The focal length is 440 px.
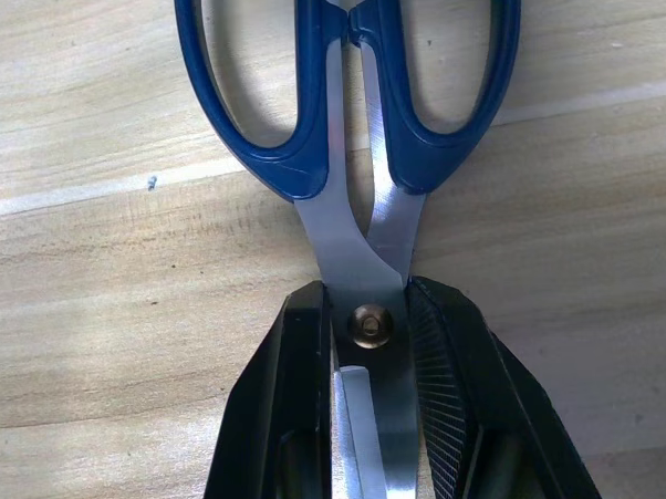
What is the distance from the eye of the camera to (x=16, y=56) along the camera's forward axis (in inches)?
5.05

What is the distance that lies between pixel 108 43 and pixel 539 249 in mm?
131

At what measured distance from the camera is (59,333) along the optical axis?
11.8cm

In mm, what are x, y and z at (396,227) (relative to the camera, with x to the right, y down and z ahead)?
(14, -5, 100)

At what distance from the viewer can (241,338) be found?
11.3cm

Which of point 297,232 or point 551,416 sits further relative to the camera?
point 297,232

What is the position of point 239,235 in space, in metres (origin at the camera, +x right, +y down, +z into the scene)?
(-0.025, -0.004, 0.115)

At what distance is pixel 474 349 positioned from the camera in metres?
0.069

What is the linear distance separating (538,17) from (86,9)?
0.126 m

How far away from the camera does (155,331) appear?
116 mm

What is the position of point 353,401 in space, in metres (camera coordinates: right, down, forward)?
(0.005, 0.035, 0.099)

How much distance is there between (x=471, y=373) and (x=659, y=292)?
7.1 centimetres

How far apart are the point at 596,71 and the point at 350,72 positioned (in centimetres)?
6.4

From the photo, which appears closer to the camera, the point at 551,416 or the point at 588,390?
the point at 551,416

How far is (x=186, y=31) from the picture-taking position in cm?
10.6

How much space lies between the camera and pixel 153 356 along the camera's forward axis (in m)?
0.116

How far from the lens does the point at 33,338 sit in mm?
119

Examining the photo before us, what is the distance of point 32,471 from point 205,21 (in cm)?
13.2

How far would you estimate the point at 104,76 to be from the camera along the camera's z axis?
12.4cm

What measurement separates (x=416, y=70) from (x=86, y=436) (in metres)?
0.132
